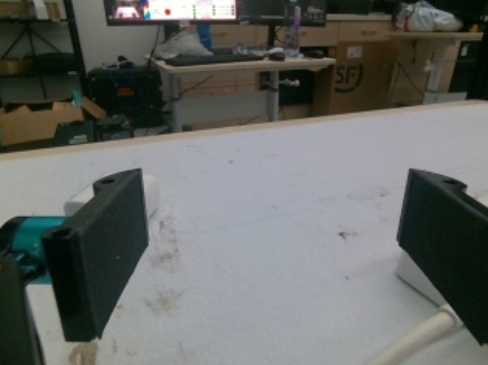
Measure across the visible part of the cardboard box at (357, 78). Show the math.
Physical size ~ 59.3 cm
Edges: (316, 78), (391, 78)
Size in pixels = 391 - 316 = 75 px
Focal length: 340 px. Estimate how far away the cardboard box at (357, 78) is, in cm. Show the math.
Distance = focal length * physical size / size in pixels = 340 * 59.3 / 75 = 268.8 cm
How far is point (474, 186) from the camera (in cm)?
29.8
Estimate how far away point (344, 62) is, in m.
2.50
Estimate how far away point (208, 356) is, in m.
0.15
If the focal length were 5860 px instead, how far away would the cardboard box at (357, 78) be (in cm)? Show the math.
Distance = focal length * physical size / size in pixels = 5860 * 59.3 / 75 = 4633.3 cm
